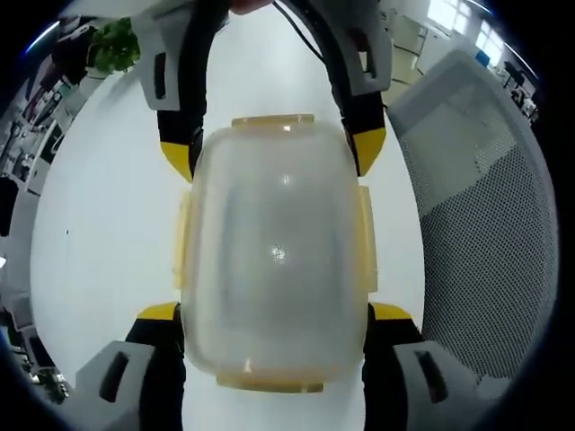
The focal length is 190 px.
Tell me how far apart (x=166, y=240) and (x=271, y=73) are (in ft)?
1.007

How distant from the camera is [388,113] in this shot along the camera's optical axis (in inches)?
8.75

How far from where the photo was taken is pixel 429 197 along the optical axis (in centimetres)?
19.1

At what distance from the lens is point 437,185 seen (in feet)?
0.586

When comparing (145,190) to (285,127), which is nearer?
(285,127)

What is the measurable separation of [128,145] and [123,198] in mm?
119

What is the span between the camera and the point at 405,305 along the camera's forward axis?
145 mm

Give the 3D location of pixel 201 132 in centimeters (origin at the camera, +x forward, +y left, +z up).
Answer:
(10.5, 5.1, 5.4)

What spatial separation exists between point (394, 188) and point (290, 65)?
28.4 centimetres

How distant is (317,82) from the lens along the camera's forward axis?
24.8cm

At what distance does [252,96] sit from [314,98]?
92mm

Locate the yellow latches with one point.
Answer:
(366, 238)

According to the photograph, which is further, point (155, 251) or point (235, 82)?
point (235, 82)

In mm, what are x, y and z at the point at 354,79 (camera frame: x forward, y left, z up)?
(69, -35, 65)

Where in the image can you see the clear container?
(274, 256)

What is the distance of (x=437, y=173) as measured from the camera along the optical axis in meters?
0.179

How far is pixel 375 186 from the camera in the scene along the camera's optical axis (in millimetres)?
187

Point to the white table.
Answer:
(99, 224)

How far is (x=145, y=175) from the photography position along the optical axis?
0.697ft

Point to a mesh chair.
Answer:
[485, 224]

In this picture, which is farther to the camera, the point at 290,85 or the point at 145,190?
the point at 290,85
